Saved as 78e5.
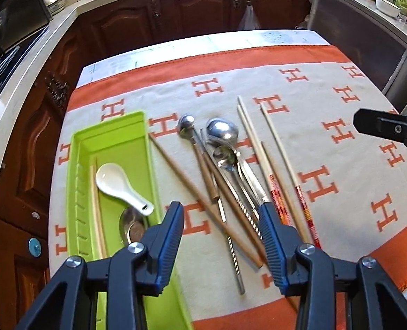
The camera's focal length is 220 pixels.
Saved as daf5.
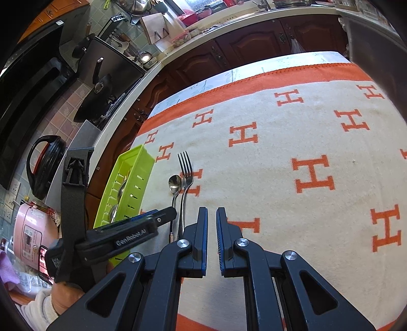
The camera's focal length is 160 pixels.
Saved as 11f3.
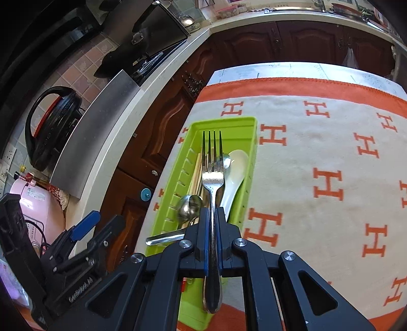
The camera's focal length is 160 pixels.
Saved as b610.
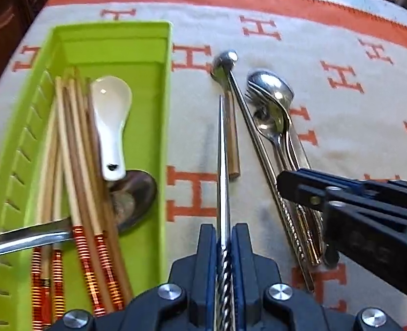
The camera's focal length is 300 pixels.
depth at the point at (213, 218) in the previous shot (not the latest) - 116 millimeters
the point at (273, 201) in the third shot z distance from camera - 200 millimeters
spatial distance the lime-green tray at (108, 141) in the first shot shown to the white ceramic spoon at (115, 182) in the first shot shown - 76 millimeters
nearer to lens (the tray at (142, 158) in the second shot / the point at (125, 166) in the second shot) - The tray at (142, 158) in the second shot
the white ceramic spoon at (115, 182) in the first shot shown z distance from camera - 269 millimeters
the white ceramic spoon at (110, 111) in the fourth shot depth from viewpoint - 239 millimeters
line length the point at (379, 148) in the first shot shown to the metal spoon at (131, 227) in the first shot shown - 400 millimeters
